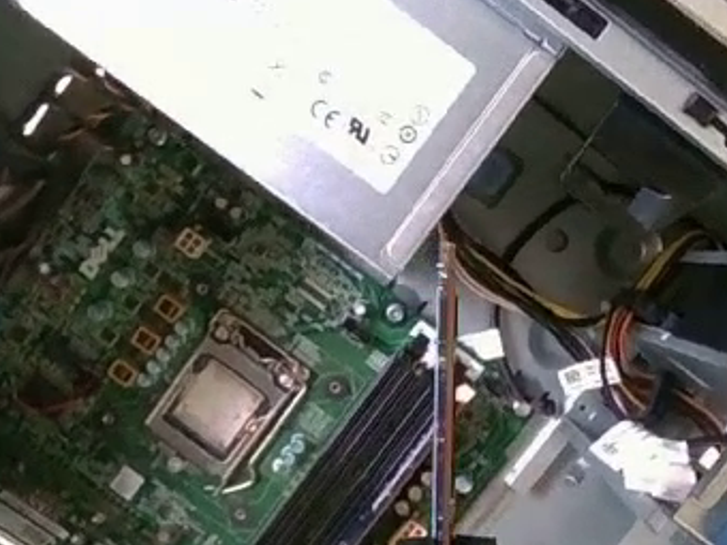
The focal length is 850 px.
- point (473, 63) range from camera (inches): 9.3
- point (189, 304)–point (586, 522) distance (inches): 8.5
- estimated depth of point (28, 37) (inches): 11.2
- point (514, 364) depth (inches): 15.4
